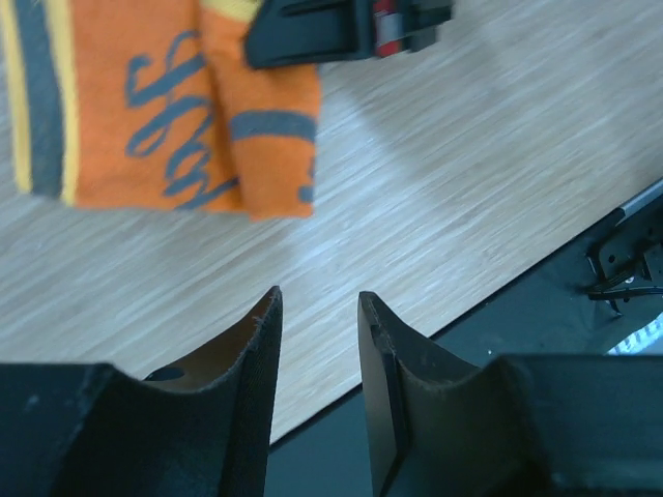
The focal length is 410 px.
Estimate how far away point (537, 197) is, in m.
0.301
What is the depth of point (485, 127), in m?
0.281
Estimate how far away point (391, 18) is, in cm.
15.3
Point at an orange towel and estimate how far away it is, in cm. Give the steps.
Pixel: (141, 109)
Edge pixels: (11, 109), (318, 109)
Apparent size = 318 - 11 = 307 px
Real size ~ 16.3 cm
Distance = focal length * real size / apparent size = 410 * 16.3 / 307 = 21.8 cm
